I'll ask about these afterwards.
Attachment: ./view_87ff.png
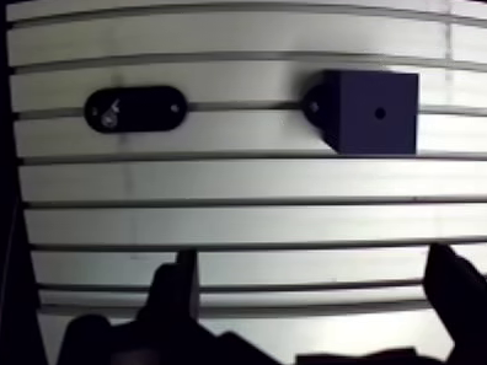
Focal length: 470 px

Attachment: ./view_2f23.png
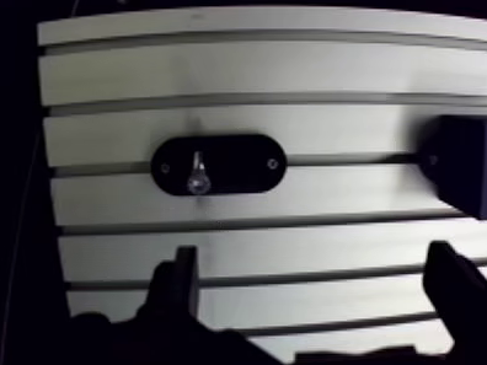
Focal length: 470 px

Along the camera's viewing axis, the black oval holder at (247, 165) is 35.9 cm out.
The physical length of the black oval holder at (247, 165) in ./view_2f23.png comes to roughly 10.5 cm.
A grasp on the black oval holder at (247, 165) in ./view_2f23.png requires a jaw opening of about 4.6 cm.
